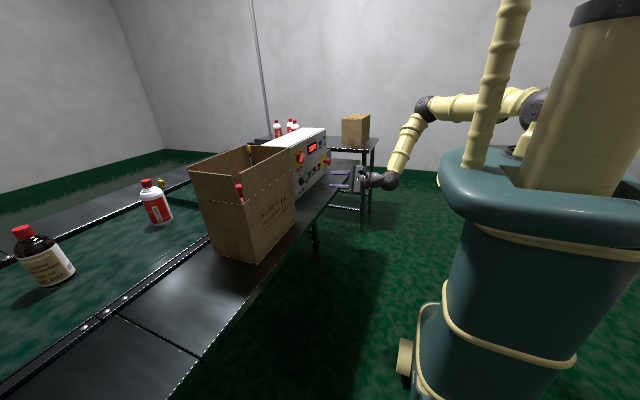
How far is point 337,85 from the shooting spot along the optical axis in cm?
285.3

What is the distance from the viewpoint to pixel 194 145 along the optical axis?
431.0 centimetres

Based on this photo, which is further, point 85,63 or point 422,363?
point 85,63

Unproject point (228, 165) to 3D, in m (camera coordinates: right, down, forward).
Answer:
(-0.283, -0.107, 0.707)

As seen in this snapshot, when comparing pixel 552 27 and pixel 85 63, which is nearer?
pixel 552 27

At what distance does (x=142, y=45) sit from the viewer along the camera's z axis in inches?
147.62

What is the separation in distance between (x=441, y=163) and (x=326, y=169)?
721mm

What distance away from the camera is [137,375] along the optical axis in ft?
1.351

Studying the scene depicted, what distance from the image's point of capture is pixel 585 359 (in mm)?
1061

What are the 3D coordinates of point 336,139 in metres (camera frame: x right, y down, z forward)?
(0.143, -0.524, 1.981)

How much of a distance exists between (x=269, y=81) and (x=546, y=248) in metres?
3.442

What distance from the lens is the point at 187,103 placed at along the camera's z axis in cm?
392.3

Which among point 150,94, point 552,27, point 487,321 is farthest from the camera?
point 150,94

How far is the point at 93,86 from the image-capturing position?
354.8cm

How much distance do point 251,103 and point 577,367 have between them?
393.5 centimetres

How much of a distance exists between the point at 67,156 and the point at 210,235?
444.0cm

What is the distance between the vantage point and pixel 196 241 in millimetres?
744

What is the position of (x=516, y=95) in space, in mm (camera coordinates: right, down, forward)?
(494, -263, 575)

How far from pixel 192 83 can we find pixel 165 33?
74.5cm

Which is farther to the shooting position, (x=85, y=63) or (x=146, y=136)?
(x=146, y=136)

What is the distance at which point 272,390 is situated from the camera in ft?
3.323

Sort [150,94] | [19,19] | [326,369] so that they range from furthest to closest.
[150,94], [19,19], [326,369]

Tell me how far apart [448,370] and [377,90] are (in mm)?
2726
